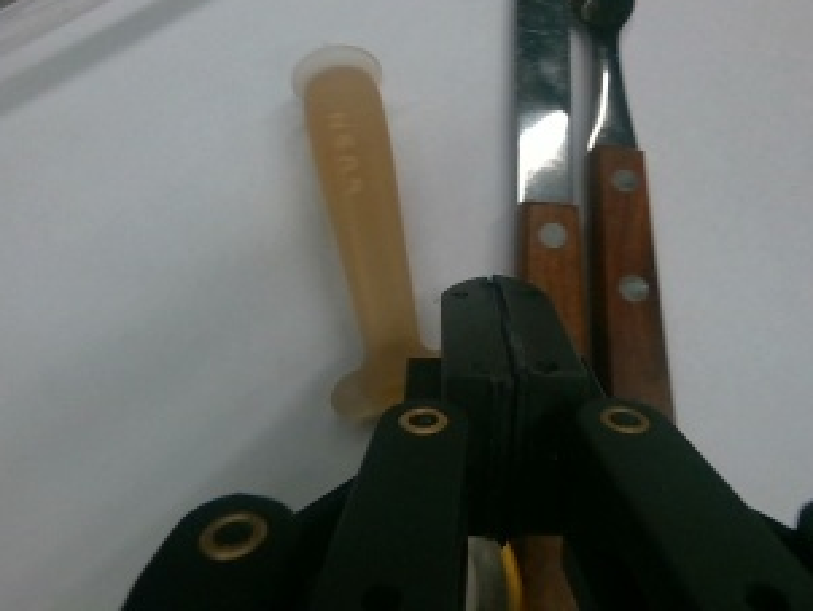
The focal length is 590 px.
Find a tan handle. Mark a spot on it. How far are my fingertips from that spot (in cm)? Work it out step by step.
Where the fingertips would meet: pixel (485, 326), depth ~ 11.4 cm
Tan handle: pixel (628, 337), depth ~ 12.0 cm
Forward = object depth - fingertip depth = 12.0 - 11.4 = 0.6 cm
Right of the fingertips ~ 3.0 cm
Down from the fingertips ~ 0.3 cm
Total distance = sqrt(forward**2 + right**2 + down**2) = sqrt(0.6**2 + 3.0**2 + 0.3**2) = 3.1 cm
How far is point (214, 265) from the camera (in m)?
0.131
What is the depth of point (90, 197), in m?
0.134
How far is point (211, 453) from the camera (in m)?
0.116
